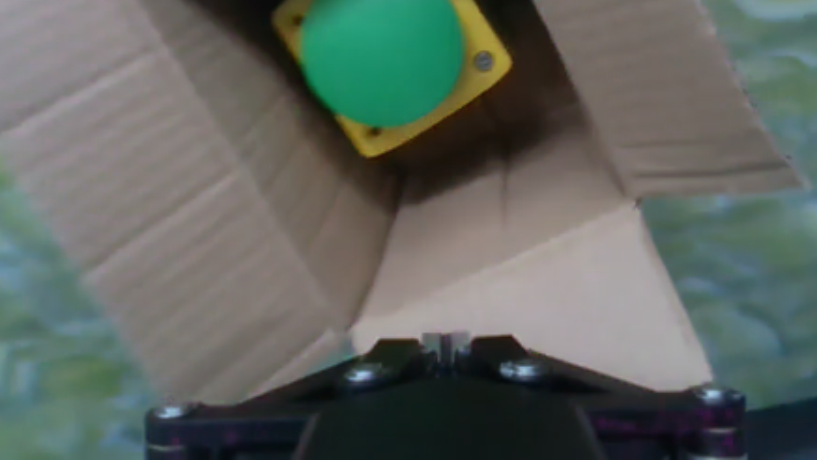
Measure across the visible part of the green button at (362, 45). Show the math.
Actual size ≈ 5.8 cm
Edge pixels: (300, 45), (462, 45)
Size in pixels = 462 - 300 = 162 px
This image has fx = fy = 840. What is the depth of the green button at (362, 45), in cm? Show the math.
Distance from the camera = focal length · actual size / size in pixels = 840 · 5.8 / 162 = 30.1 cm
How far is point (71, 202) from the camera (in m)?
0.24
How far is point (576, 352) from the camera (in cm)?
25.7
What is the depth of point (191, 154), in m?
0.26
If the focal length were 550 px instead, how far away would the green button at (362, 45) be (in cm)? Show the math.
Distance from the camera = focal length · actual size / size in pixels = 550 · 5.8 / 162 = 19.7 cm
